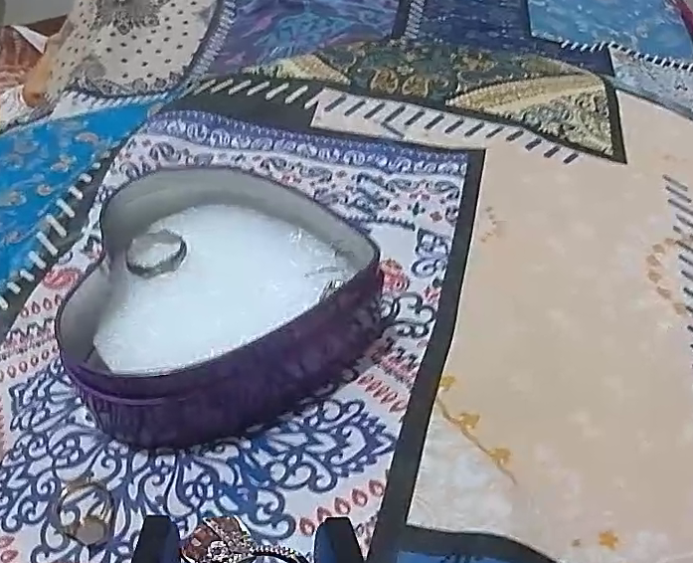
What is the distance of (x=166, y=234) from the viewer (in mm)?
211

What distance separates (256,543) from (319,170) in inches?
7.03

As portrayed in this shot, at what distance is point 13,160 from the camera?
1.039ft

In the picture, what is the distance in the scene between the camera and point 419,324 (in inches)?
8.41

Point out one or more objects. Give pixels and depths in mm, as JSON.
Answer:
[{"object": "bedspread", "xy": [606, 326], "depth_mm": 215}]

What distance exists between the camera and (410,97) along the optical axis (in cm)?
31.1

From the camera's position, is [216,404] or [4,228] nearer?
[216,404]

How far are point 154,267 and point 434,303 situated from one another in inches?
3.88

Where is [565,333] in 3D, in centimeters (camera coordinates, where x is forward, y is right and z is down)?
(21.1, 7.9, 1.6)

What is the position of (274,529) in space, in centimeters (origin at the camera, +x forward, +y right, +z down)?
(14.8, -1.7, 6.3)

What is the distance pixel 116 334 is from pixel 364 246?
0.08m

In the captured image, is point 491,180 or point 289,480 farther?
point 491,180

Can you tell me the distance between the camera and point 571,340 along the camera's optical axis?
8.22 inches

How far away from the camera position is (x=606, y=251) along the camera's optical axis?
0.25 meters

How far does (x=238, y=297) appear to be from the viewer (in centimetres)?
19.0

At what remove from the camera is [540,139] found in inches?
11.75

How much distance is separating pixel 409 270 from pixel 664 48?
0.53m
